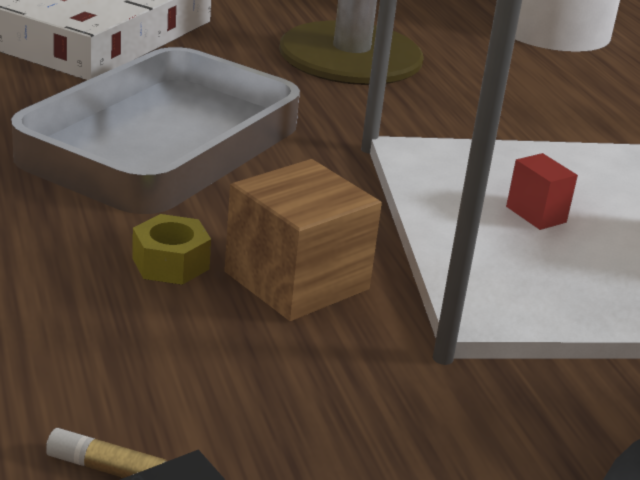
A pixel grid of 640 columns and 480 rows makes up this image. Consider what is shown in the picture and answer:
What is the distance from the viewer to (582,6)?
83.3 centimetres

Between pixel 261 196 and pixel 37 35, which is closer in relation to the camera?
pixel 261 196

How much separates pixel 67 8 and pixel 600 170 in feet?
1.130

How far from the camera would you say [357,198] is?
1.727 ft

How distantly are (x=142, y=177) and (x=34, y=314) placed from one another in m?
0.102

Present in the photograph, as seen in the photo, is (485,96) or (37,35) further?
(37,35)

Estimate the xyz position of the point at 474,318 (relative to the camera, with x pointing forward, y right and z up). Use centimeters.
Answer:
(52.4, 6.9, -3.5)

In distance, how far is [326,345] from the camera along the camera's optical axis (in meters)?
0.511

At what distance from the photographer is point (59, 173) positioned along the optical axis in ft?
1.987

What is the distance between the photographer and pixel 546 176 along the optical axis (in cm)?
59.0

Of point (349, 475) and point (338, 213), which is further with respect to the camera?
point (338, 213)

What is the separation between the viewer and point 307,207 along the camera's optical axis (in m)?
0.515

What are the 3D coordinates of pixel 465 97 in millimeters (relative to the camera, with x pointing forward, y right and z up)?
(759, 94, 92)

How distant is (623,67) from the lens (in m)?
0.832

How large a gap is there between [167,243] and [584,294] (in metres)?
0.198

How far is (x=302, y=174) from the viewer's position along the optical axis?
54.1 centimetres

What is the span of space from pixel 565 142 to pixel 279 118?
17.0cm
